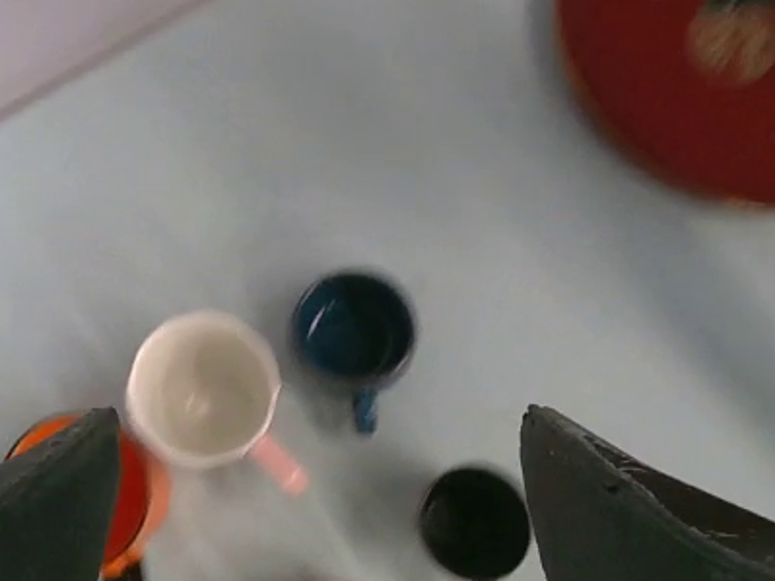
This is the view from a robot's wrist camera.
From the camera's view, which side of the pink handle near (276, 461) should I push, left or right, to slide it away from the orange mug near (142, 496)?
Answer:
left
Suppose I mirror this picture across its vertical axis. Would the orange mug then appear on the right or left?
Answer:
right
